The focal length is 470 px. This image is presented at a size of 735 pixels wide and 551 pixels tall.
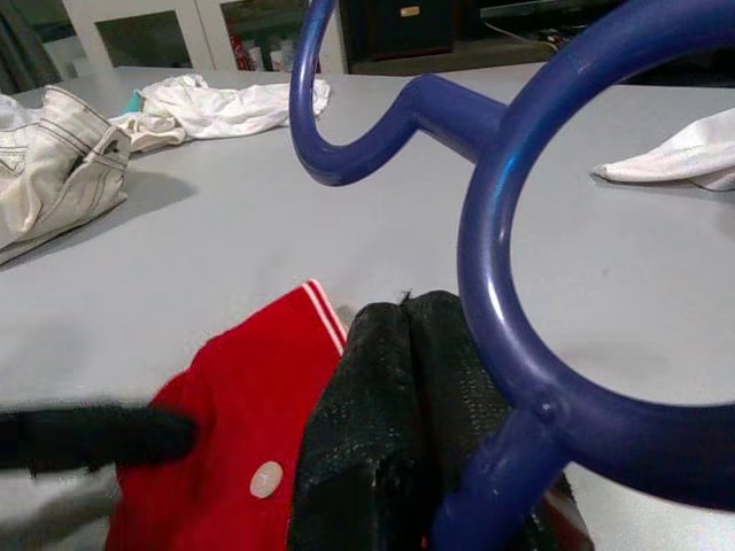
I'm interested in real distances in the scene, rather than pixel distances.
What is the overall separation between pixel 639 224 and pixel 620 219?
1.2 centimetres

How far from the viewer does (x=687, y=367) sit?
0.213 metres

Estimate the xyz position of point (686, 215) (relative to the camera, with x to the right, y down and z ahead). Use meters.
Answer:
(0.220, -0.038, 0.319)

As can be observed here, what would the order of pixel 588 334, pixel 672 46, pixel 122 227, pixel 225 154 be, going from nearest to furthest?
pixel 672 46, pixel 588 334, pixel 122 227, pixel 225 154

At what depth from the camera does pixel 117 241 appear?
0.391 m

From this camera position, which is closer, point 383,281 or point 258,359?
point 258,359

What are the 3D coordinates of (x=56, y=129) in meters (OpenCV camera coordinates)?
(-0.252, -0.115, 0.374)

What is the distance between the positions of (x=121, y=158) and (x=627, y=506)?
0.458 metres

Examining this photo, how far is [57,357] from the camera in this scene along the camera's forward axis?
0.273 meters

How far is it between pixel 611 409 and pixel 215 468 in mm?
167

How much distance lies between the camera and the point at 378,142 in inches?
2.85

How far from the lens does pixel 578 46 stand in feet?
0.192

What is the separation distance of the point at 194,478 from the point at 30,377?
0.149 m

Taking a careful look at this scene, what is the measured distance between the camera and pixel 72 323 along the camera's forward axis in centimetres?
30.0

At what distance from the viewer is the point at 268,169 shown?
0.485 meters

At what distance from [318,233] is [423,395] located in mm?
294

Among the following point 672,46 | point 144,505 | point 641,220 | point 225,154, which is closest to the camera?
point 672,46

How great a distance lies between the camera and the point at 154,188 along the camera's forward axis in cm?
48.0

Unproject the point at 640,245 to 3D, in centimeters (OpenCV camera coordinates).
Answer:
(17.5, -1.6, 29.7)

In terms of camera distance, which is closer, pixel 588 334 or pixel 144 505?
pixel 144 505

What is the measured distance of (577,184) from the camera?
0.376 metres

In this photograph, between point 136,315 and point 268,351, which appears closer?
point 268,351

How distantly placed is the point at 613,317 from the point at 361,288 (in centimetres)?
14.3
